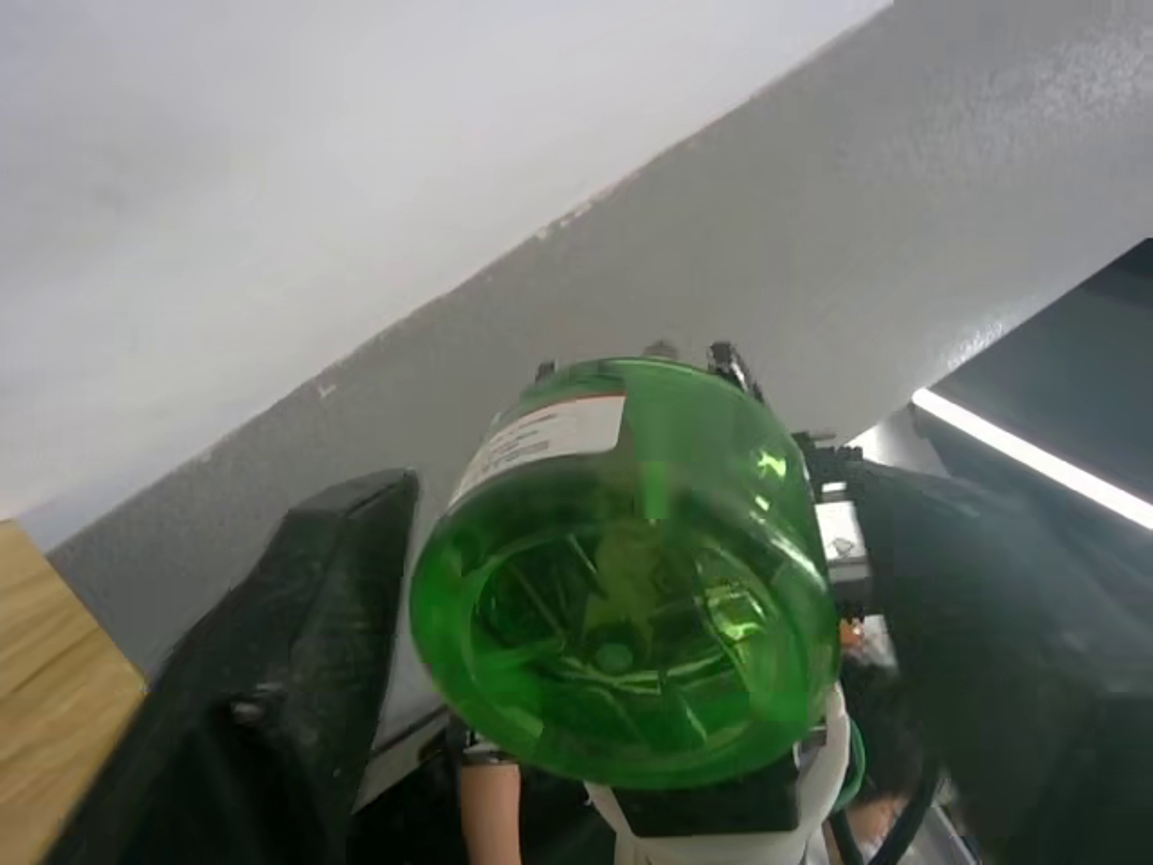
The physical width of the green liquid bottle @ [620, 575] comes out to 0.05m.
In camera coordinates, the green liquid bottle @ [620, 575] has a depth of 0.08m.
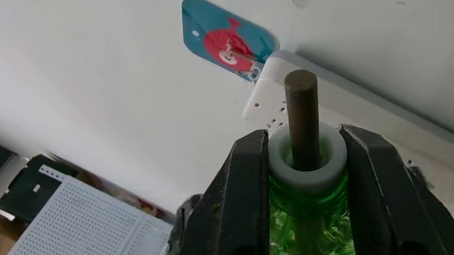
In camera coordinates, the brown wick @ [299, 108] has a depth of 0.08m.
